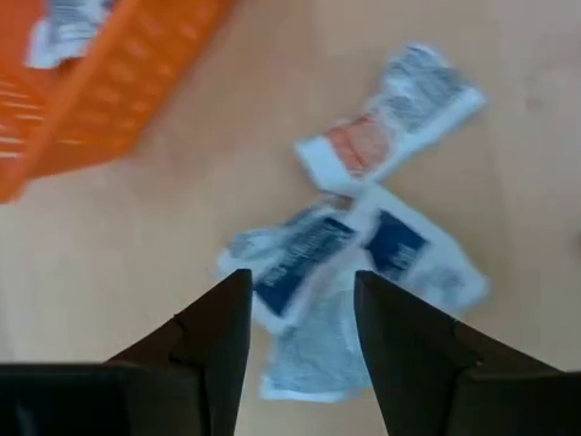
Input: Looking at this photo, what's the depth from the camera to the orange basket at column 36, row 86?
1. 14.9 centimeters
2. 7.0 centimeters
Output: 1
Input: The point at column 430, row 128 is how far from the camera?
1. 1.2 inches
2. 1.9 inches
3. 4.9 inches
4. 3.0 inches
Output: 3
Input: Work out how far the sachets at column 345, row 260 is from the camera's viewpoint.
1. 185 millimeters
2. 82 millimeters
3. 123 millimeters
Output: 3
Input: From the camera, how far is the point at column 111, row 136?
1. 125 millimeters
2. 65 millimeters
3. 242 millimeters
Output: 1
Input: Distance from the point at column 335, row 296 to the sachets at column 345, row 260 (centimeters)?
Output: 1.1 centimeters.
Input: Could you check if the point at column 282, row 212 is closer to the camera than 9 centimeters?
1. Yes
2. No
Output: 2
